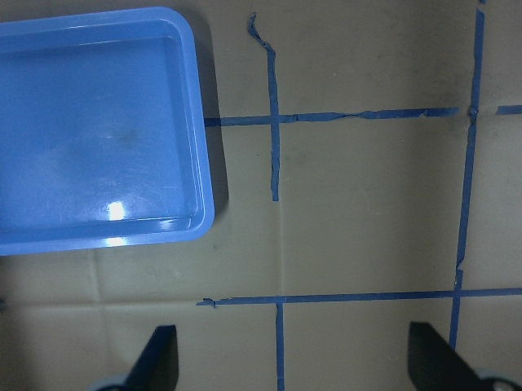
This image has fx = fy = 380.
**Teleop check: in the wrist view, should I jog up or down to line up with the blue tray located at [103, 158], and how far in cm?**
6.9 up

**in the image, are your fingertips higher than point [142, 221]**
no

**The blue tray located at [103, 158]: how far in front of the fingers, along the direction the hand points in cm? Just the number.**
32.1

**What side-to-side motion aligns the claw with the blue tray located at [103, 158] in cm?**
21.0 left

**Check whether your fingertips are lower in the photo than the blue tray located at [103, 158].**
yes

